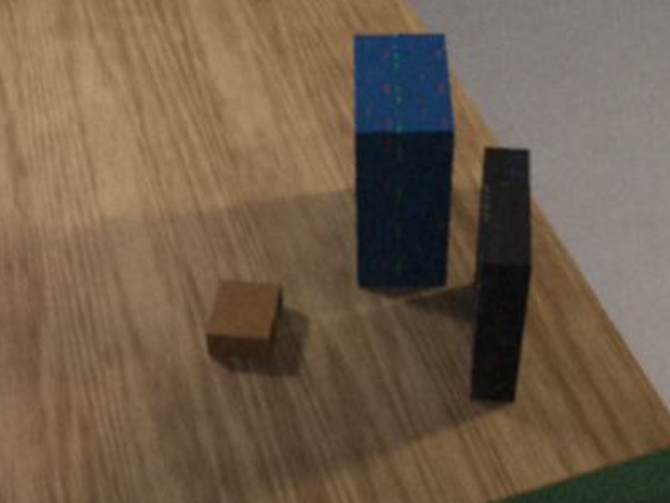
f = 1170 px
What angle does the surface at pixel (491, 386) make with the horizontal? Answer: 90 deg.
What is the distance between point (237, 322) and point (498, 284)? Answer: 28.1 cm.
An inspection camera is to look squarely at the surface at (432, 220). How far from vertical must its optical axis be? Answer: 90 deg.
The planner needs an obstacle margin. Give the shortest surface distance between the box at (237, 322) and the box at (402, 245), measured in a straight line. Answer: 7.8 cm.
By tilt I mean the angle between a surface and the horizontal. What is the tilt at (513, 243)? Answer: 0 deg.
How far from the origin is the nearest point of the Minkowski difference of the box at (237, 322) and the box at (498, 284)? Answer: 19.2 cm.
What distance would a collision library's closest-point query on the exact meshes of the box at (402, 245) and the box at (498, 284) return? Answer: 2.8 cm.
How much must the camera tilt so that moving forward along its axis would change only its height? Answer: 44 deg.
